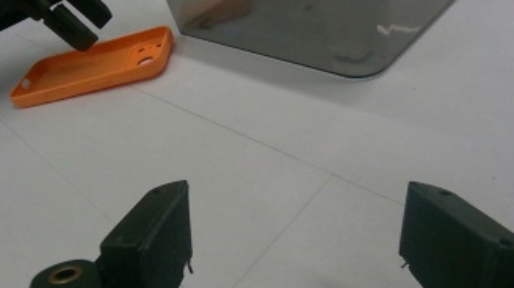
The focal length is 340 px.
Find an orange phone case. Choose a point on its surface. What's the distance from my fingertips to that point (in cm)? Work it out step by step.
Where the fingertips would meet: at (292, 207), depth ≈ 11.2 cm
Orange phone case: at (124, 60), depth ≈ 32.6 cm
Ahead = object depth − fingertip depth = 32.6 − 11.2 = 21.4 cm
Right of the fingertips ≈ -14.4 cm
Down from the fingertips ≈ -12.9 cm
Distance = √(ahead² + right² + down²) = √(21.4² + (-14.4)² + (-12.9)²) = 28.8 cm
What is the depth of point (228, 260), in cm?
16.4
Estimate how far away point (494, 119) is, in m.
0.19
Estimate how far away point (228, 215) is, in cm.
18.2
